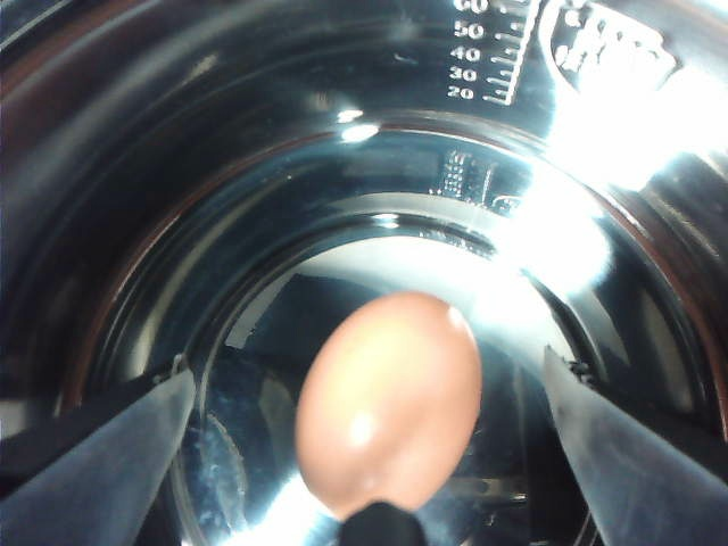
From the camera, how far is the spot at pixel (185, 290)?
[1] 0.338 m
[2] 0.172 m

2

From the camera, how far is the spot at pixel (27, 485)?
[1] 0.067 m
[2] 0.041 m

1

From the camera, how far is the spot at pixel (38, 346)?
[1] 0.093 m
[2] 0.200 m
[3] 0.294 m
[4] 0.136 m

4

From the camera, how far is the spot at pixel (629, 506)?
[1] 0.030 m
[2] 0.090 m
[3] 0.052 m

2

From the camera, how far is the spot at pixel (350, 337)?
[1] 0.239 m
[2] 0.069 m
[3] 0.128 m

3

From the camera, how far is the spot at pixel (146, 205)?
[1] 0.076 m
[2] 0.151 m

2

